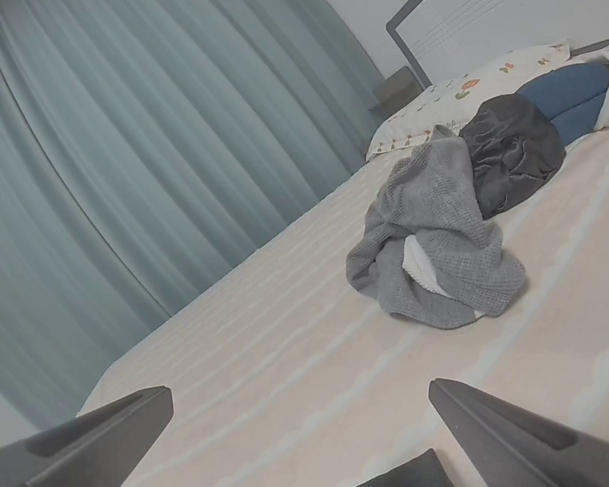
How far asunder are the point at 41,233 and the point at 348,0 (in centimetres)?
201.8

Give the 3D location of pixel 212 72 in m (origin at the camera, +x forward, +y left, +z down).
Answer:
(1.229, 0.450, -0.848)

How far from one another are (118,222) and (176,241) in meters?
0.324

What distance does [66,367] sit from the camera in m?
1.309

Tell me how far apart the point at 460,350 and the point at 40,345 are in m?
2.101

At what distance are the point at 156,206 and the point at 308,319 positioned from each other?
118.9cm

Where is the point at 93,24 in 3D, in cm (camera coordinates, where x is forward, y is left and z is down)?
(104.0, 111.9, -118.6)

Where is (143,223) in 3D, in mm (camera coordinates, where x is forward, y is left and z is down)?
(1282, 797, -102)

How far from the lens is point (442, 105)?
65.2 centimetres

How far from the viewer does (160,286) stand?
52.93 inches

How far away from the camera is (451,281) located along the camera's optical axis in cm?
21.7

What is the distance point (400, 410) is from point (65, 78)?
187.5 cm

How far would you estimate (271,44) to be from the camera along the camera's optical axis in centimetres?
127.7

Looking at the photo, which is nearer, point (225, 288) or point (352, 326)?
point (352, 326)

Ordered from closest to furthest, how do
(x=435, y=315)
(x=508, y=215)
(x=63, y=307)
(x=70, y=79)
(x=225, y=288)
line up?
(x=435, y=315)
(x=508, y=215)
(x=225, y=288)
(x=70, y=79)
(x=63, y=307)

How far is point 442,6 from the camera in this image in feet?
2.508

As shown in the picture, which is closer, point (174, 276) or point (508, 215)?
point (508, 215)

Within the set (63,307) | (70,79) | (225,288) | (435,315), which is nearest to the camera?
(435,315)

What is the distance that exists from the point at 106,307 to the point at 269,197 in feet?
3.498

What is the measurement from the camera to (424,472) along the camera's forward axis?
123 millimetres

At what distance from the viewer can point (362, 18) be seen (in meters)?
1.180

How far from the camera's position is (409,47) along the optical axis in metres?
1.056
